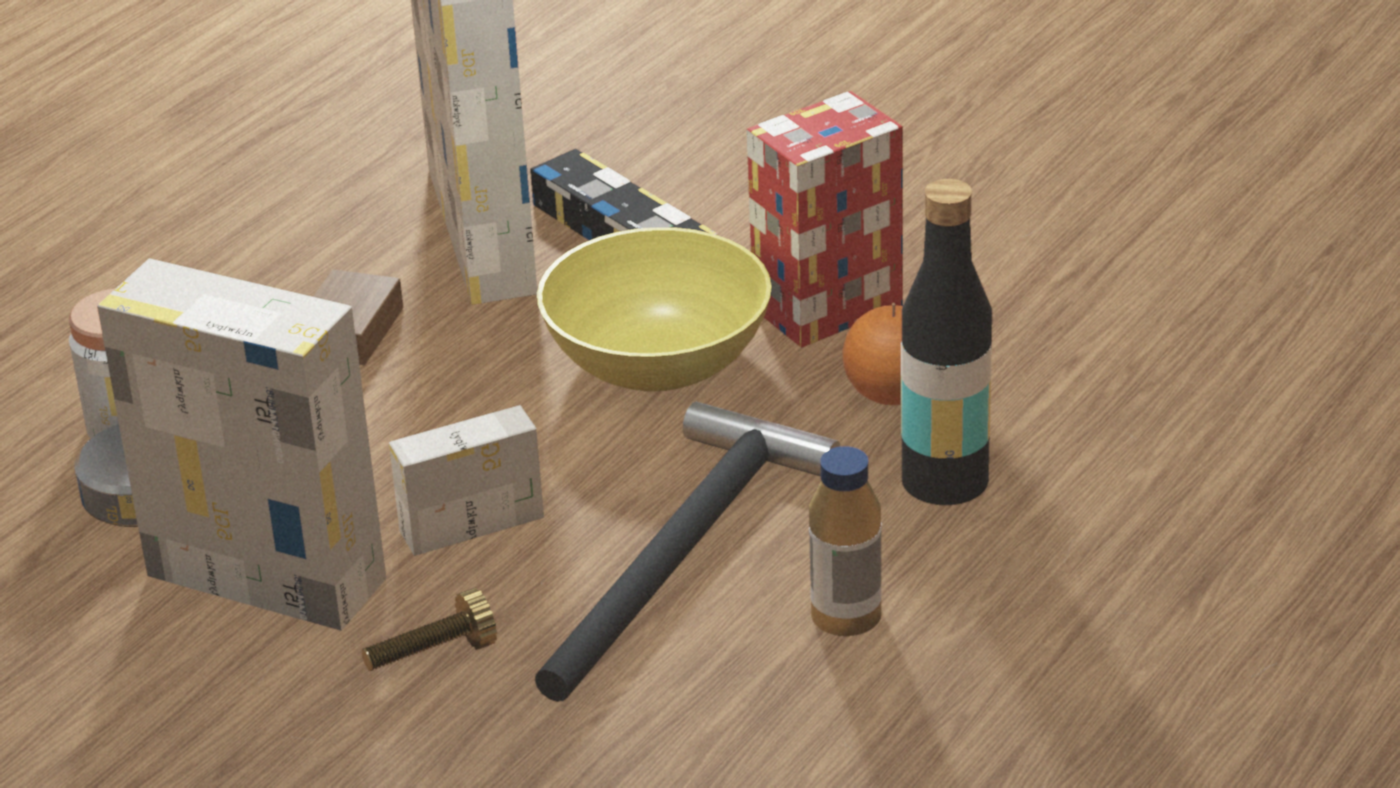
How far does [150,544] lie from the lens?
195.9 centimetres

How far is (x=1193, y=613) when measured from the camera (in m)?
1.91

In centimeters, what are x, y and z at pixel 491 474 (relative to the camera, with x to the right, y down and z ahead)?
(-13.9, 5.4, 197.6)

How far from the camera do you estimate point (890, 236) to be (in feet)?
7.11

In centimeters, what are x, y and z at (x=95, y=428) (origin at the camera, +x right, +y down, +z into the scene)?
(-42.6, 2.4, 208.9)

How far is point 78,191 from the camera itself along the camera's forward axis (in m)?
2.39

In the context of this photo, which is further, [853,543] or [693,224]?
[693,224]

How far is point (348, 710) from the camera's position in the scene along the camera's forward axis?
1861 mm

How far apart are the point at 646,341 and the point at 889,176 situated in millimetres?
216

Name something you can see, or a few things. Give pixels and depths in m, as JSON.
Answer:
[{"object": "hammer", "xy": [680, 531], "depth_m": 1.958}, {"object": "bolt", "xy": [439, 632], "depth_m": 1.883}]

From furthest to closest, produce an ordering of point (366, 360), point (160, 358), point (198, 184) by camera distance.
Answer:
point (198, 184) → point (366, 360) → point (160, 358)

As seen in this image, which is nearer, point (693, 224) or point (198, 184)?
point (693, 224)

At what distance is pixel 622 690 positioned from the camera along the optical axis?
1.87 metres

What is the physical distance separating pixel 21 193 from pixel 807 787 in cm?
95.2

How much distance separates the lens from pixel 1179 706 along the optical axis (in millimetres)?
1834

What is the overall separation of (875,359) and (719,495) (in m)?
0.16

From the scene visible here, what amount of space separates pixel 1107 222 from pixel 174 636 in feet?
2.65

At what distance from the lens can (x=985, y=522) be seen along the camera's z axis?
199.2 cm
